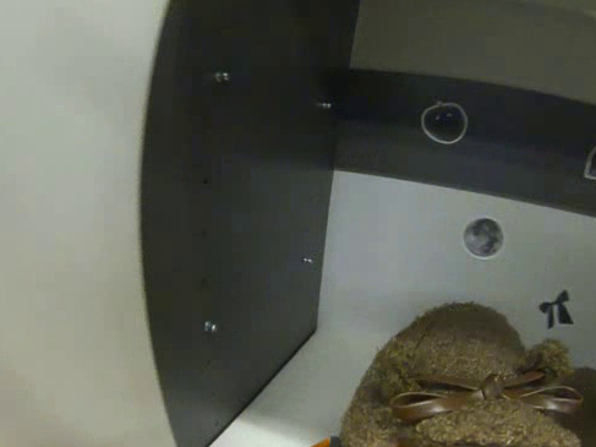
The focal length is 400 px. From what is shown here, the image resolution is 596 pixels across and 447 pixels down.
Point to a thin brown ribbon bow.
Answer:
(460,397)

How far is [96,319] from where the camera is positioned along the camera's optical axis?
0.142 metres

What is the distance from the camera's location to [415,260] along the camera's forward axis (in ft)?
1.148

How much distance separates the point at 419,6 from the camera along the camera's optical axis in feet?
0.985

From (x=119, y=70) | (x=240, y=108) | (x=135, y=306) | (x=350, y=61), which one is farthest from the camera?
(x=350, y=61)

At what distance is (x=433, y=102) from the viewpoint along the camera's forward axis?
31.6 centimetres

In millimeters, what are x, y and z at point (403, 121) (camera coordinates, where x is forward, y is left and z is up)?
(329, -90, 105)

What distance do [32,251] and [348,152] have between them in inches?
11.44

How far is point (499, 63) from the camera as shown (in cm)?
28.5

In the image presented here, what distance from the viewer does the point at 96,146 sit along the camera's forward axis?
0.131m

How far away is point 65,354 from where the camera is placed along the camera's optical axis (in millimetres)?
126

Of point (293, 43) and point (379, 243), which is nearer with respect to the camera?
point (293, 43)

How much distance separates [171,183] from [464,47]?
0.280m

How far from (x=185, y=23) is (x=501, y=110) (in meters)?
0.266

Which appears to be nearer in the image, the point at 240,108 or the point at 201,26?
the point at 201,26

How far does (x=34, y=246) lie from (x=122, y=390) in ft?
0.295

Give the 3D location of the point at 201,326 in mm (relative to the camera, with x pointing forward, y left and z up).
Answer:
(215, 58, -65)

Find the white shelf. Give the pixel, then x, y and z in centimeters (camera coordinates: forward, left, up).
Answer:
(271, 421), at (25.7, 2.6, -16.5)

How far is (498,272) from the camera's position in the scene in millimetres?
321
